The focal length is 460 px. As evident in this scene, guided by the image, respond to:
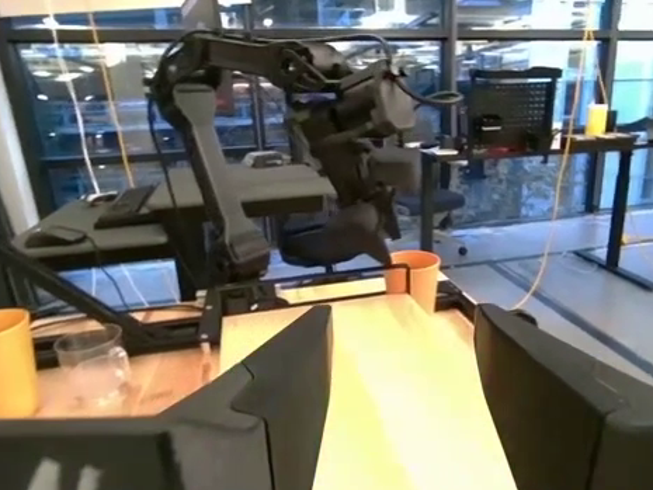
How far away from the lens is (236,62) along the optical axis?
0.59 m

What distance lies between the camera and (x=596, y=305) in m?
2.63

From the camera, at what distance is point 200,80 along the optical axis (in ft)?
2.16

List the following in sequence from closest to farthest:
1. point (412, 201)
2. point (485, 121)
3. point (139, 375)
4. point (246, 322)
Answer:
point (246, 322), point (139, 375), point (485, 121), point (412, 201)

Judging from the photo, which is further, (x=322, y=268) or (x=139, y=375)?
(x=322, y=268)

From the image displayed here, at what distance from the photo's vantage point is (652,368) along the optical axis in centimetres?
197.5

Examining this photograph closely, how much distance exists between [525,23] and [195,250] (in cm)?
383.2

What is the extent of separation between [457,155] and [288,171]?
1229mm

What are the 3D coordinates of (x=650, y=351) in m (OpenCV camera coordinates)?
(1.621, 0.535, 2.113)

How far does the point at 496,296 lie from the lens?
2835 millimetres

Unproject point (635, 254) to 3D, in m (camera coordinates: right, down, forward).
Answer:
(2.430, 0.078, 3.344)

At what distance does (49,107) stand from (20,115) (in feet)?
0.64

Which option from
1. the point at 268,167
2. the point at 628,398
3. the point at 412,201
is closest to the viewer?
the point at 628,398

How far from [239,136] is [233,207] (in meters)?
3.05

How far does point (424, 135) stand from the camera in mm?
3610

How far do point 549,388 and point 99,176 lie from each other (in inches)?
160.52

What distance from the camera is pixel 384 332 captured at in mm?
423

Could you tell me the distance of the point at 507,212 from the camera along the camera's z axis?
4.21m

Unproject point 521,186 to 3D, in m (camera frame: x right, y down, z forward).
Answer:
(1.850, -0.558, 4.142)

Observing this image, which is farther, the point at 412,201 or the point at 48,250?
the point at 412,201

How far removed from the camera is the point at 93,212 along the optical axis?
1.39m

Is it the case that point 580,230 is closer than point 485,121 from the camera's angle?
No

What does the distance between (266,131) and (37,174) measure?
1.71 m
